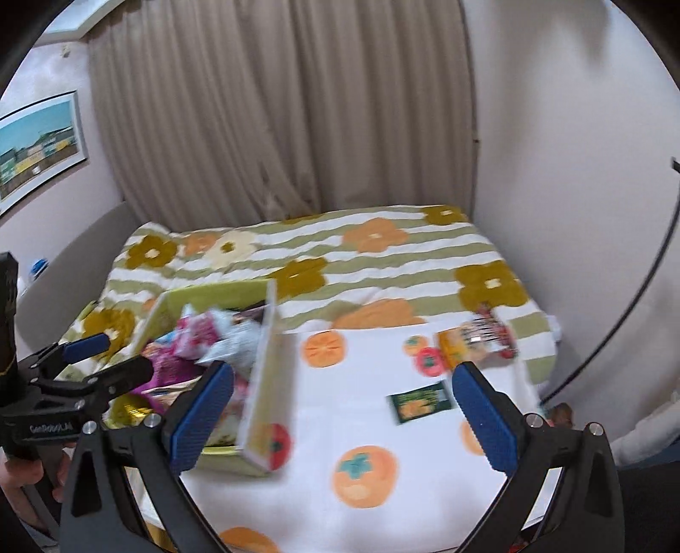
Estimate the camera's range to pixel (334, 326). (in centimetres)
It's roughly 70 cm from the lens.
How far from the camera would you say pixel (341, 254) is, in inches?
Its depth is about 38 in.
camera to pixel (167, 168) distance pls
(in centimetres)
About 107 cm.
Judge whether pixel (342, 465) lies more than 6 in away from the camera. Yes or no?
yes
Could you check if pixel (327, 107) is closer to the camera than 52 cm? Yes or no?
no
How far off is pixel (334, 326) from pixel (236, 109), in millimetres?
I'd say 1080 mm.
